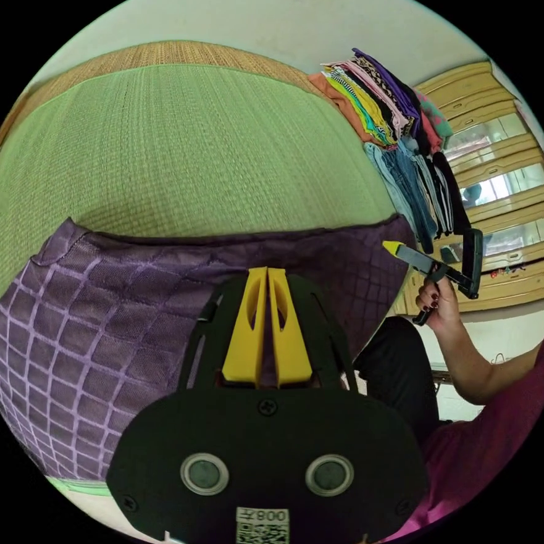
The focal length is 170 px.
**Not the pixel distance, the real one: how far is point (x=365, y=262) from point (x=360, y=315)?**
14.5 centimetres

**Has point (x=360, y=315) got more than 90 centimetres of space between it and the camera?**
no

**Which one's nearer, point (x=191, y=242) or point (x=268, y=232)?**
point (x=191, y=242)

**Estimate the camera's range to point (x=365, y=262).**
44.0 centimetres

**What's the camera depth reading for point (x=346, y=295)?**
38.0 centimetres

